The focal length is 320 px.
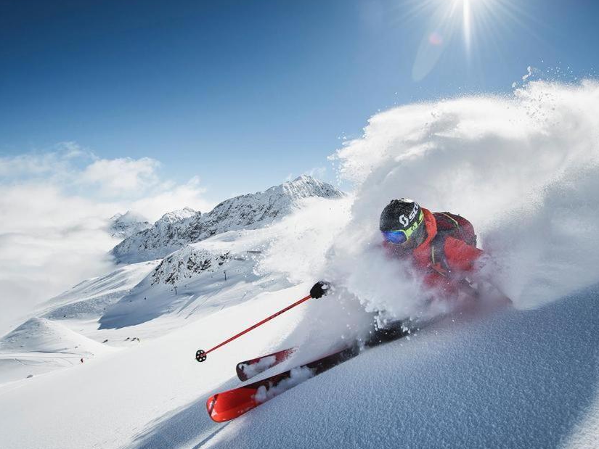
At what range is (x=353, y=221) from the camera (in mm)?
6641

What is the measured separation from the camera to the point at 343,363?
3.75m

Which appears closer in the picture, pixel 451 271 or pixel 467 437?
pixel 467 437

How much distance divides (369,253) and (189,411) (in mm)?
3253

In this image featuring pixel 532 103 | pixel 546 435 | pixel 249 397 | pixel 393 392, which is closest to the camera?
pixel 546 435

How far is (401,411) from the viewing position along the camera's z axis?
2396 mm

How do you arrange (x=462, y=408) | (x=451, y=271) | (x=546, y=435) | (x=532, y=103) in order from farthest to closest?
(x=532, y=103) → (x=451, y=271) → (x=462, y=408) → (x=546, y=435)

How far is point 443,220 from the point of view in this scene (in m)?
4.69

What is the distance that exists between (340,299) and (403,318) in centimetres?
119

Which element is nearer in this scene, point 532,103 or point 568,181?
point 568,181

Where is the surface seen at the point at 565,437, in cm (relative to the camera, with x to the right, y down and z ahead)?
(144, 114, 168)

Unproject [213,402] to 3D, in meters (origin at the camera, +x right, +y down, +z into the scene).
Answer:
(-0.88, 1.85, 3.37)

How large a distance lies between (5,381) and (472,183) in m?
38.0

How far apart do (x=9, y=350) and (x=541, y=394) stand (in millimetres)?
60116

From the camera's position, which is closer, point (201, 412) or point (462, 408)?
point (462, 408)

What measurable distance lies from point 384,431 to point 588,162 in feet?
16.2

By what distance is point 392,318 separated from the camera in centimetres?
414

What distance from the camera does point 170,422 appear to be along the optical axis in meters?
3.82

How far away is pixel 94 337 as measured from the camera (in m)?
73.2

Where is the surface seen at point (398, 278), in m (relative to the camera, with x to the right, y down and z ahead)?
(1.44, 0.77, 4.49)

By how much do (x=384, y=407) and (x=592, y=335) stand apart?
5.74 ft

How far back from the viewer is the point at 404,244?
4.27 metres

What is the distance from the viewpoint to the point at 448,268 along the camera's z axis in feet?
13.9
